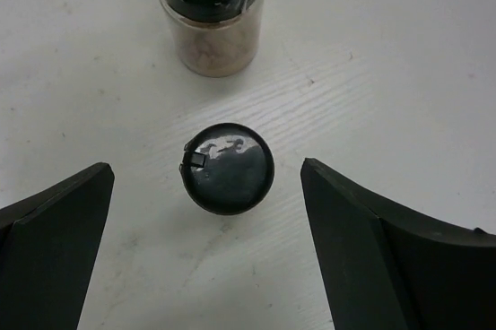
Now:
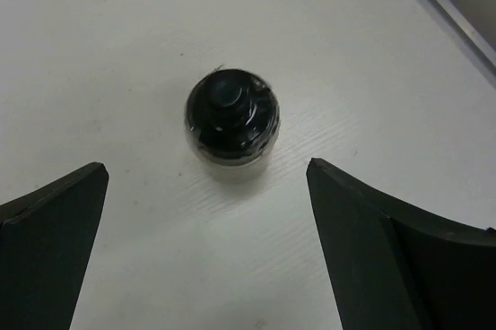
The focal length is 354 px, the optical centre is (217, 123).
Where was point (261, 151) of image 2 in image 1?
[240, 2]
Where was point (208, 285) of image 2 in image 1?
[175, 185]
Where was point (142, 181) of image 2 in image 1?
[112, 72]
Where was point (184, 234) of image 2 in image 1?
[153, 130]
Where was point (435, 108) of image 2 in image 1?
[446, 18]
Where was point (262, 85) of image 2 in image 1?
out of view
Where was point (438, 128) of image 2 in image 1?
[447, 39]
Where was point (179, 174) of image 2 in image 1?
[155, 67]
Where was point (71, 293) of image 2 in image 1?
on the gripper
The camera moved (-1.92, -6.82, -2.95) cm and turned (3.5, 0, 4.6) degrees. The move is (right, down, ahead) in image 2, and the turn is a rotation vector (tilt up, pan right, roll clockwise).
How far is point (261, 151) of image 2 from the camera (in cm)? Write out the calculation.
Same point in image 1: (240, 2)
Lens distortion: small
With the camera's turn undone = (240, 2) rotated by (-3.5, 0, -4.6) degrees = (231, 24)
Parallax in y = 24 - 151 = -127 px
Pixels from centre = 24 - 123 = -99 px
Depth = (focal length · move down - pixels from centre · move ahead) / parallax = (354 · (-6.82) - (-99) · (-2.95)) / (-127) = (-2414.28 - 292.05) / (-127) = -2706.33 / (-127) = 21.3 cm
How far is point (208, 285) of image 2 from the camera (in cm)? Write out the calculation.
Same point in image 1: (175, 185)
Lens distortion: small
With the camera's turn undone = (175, 185) rotated by (-3.5, 0, -4.6) degrees = (181, 211)
Parallax in y = 211 - 285 = -74 px
Pixels from centre = 211 - 123 = 88 px
Depth = (focal length · move down - pixels from centre · move ahead) / parallax = (354 · (-6.82) - 88 · (-2.95)) / (-74) = (-2414.28 - (-259.6)) / (-74) = -2154.68 / (-74) = 29.1 cm
